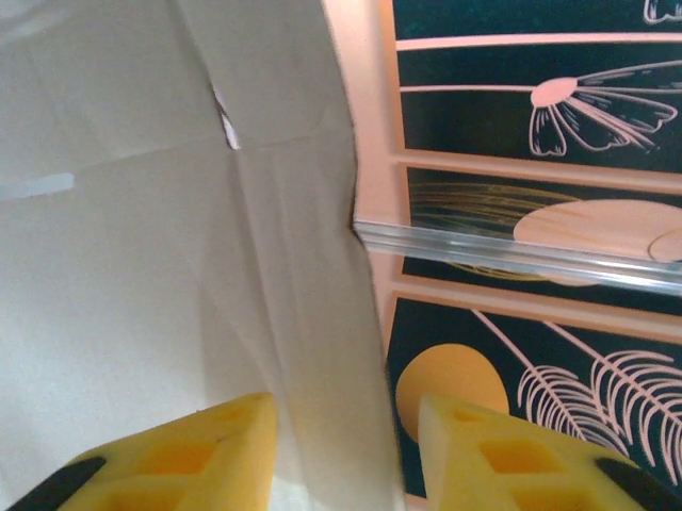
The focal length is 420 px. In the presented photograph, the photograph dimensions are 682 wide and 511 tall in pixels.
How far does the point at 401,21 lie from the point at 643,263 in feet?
1.892

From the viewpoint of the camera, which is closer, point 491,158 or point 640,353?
point 491,158

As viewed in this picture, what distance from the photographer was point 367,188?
2.082 feet

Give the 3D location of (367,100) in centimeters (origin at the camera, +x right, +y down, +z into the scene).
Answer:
(2.9, -16.1, 43.0)

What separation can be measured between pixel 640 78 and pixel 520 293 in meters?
0.441

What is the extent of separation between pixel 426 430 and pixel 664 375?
0.748 metres

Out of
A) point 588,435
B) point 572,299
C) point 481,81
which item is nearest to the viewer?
point 481,81

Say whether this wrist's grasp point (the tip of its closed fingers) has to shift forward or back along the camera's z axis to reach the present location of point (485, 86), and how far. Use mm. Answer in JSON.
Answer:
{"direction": "forward", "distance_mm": 281}

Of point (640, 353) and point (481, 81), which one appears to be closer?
point (481, 81)

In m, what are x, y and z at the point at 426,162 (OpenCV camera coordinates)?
(0.109, -0.119, 0.523)

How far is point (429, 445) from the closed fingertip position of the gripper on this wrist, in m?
0.019

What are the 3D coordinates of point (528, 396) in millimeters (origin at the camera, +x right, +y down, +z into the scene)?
(303, 222, 671)

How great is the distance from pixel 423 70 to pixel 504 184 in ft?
0.733

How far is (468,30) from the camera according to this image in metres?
0.321

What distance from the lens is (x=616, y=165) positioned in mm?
444

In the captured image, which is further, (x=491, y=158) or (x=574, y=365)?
(x=574, y=365)

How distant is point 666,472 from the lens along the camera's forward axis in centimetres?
60.5

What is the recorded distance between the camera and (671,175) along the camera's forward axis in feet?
1.439

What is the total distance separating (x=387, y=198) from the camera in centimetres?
65.5

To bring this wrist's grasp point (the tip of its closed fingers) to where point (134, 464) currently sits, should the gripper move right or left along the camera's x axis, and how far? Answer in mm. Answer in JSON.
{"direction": "left", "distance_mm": 32}

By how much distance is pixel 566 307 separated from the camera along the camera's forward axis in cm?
69.4

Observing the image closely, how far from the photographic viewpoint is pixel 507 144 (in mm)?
451

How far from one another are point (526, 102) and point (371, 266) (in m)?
0.437

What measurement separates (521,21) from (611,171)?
9.36 inches

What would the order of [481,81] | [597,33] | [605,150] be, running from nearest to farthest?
[597,33] → [481,81] → [605,150]

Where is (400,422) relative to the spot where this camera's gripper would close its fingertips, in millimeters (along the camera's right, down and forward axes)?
(99, 237, 600)

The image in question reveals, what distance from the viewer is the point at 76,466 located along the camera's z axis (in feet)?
0.218
